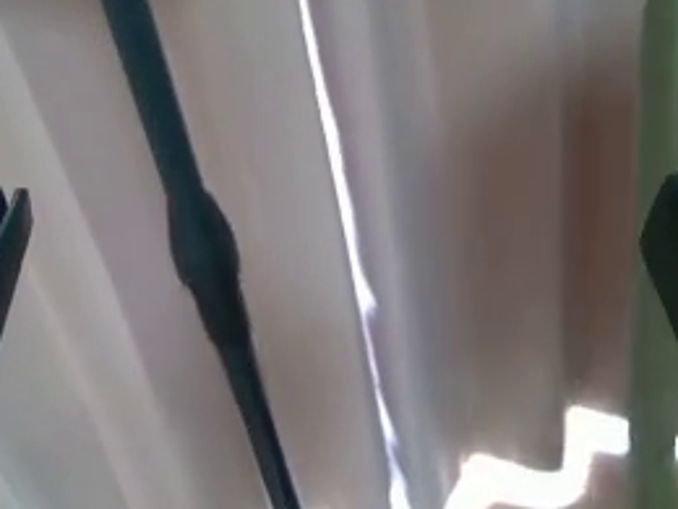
In this image, the depth of the spot at (314,465) is roughly 35.9 inches.
In camera coordinates, the spot at (340,497) has a depth of 37.9 inches.
The estimated depth of the spot at (509,103) from the camera is 27.7 inches.
Measured in 3D, the distance from the spot at (340,497) to the spot at (230,14) is 23.6 inches.
Comparing the spot at (470,215) with the spot at (546,437), the object at greater depth is the spot at (546,437).
